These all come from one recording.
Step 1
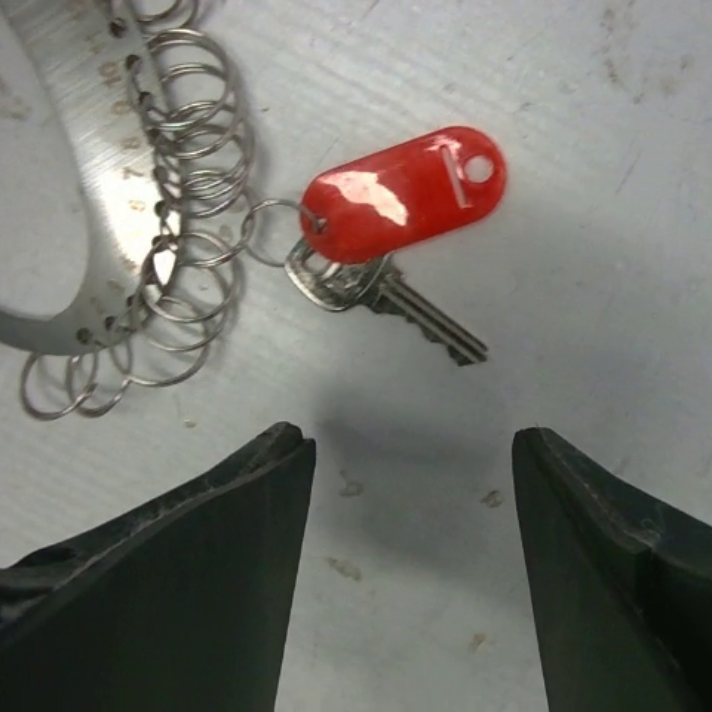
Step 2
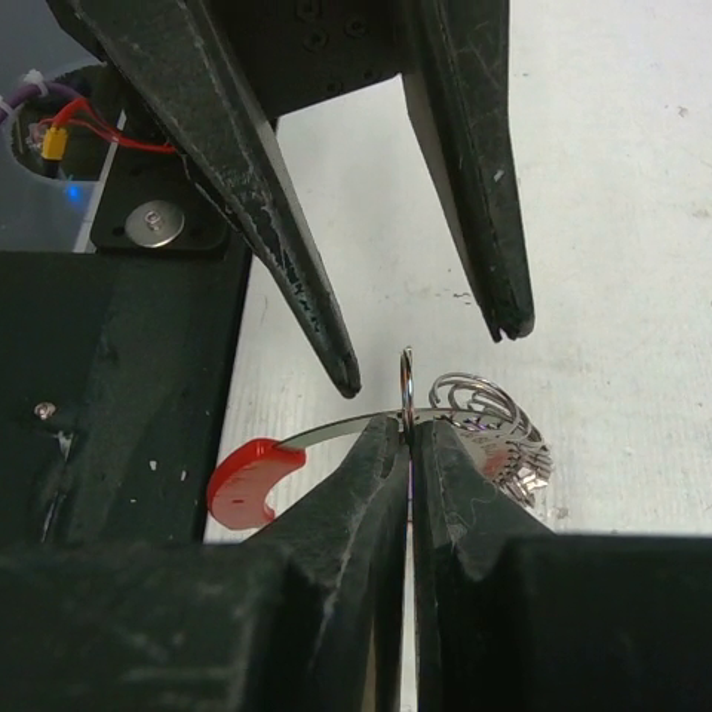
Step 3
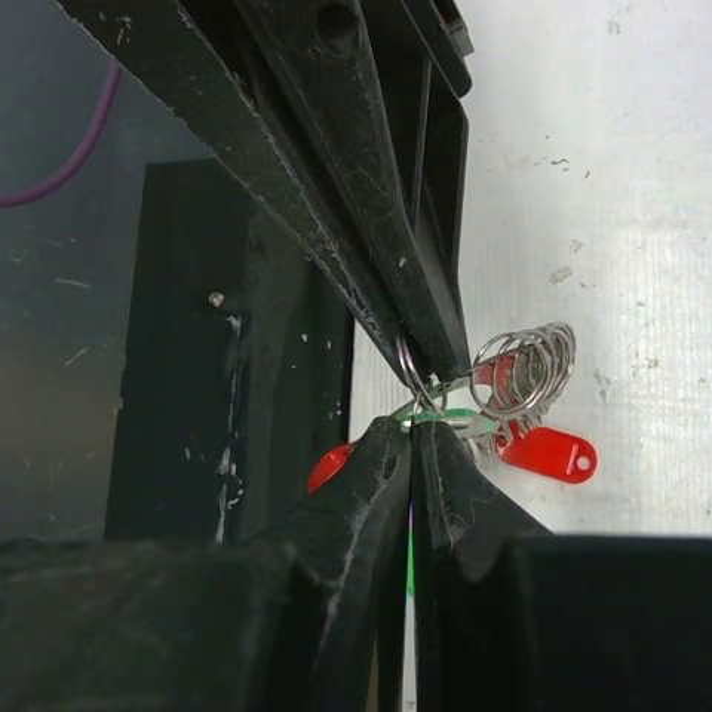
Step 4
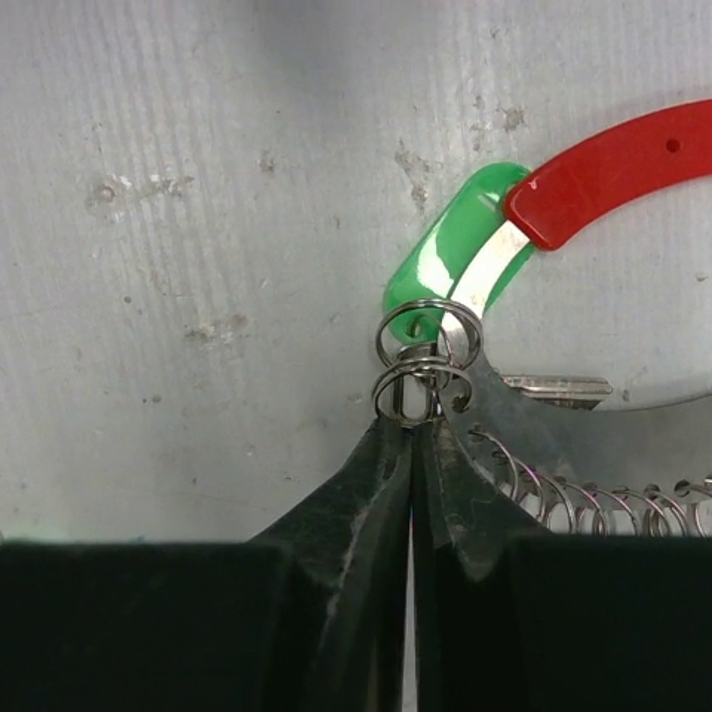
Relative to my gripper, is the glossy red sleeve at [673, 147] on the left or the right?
Right
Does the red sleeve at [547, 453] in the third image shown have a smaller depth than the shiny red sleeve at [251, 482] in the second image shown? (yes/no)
No
